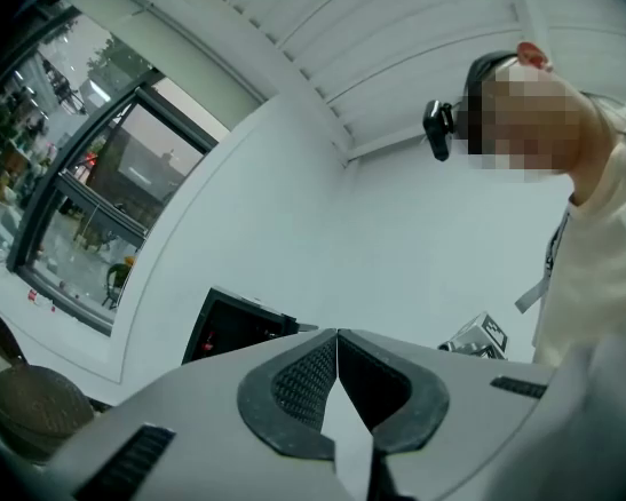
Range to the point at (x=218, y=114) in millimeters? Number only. 1074
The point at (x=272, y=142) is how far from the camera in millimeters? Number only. 1204
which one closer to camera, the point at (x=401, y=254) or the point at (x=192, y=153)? point at (x=401, y=254)
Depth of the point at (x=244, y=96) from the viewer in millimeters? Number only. 1188
